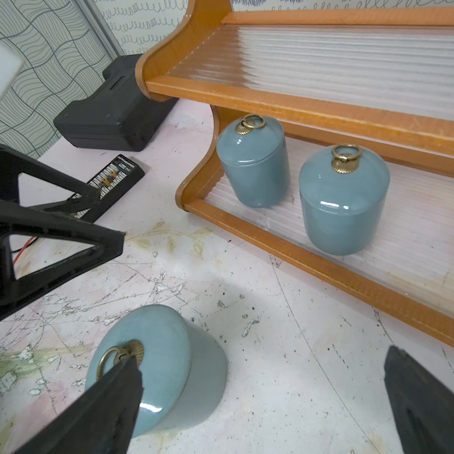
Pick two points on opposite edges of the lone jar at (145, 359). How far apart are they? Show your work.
Physical size: about 10.7 cm
Opposite edges: (112, 325), (204, 419)
Size in the image = sqrt((204 - 112)^2 + (419 - 325)^2) = 132 px
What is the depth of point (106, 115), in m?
0.44
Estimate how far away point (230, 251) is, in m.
0.32
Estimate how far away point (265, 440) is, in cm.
21.1
